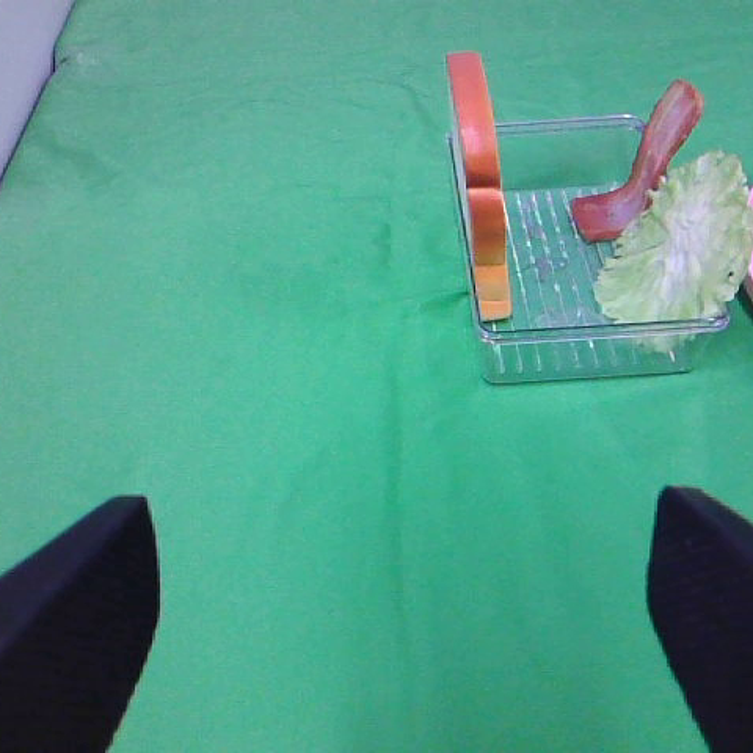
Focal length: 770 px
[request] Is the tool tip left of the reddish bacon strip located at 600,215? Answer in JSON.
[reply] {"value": true}
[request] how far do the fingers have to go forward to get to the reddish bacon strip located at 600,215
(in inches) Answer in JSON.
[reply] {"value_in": 16}
